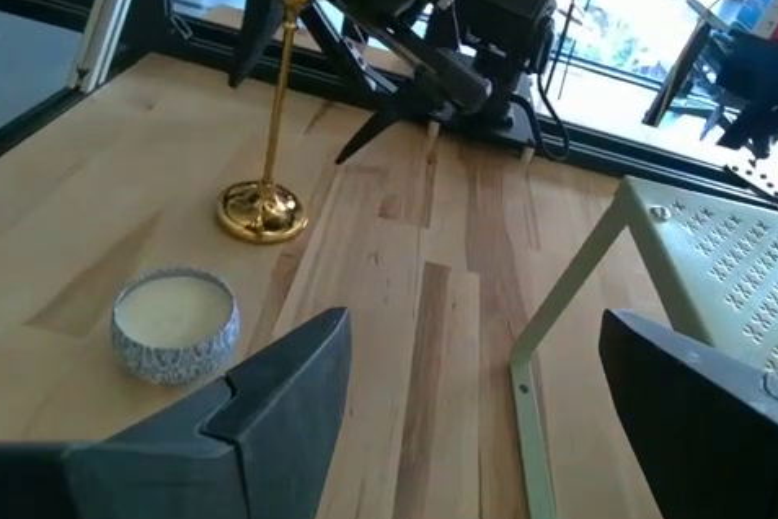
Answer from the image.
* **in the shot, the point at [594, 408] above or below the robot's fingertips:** below
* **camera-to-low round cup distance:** 10.3 inches
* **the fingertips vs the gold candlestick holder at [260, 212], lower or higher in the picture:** lower
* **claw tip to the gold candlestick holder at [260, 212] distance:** 12.1 inches
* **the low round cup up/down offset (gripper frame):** down by 3.8 inches
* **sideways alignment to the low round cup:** left by 5.6 inches
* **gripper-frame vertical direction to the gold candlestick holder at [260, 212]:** down
